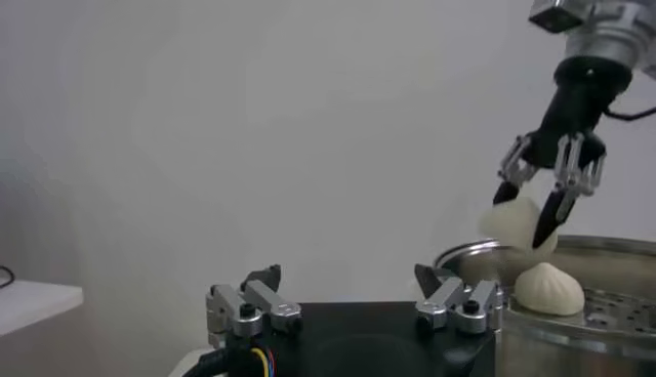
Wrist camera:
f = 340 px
Query: Give me the difference in range between point (463,273) and the baozi at (515,221), the first being farther. [inches]
Result: 4.0
Query: In the actual world, point (463,273) is how far from the baozi at (515,221) (inches)?
Result: 5.1
Query: depth of point (46,357)
[inches]
Result: 28.4
Query: Quick sanity check: point (191,35) more than 10 inches out from the camera? (yes/no)
Result: Yes.
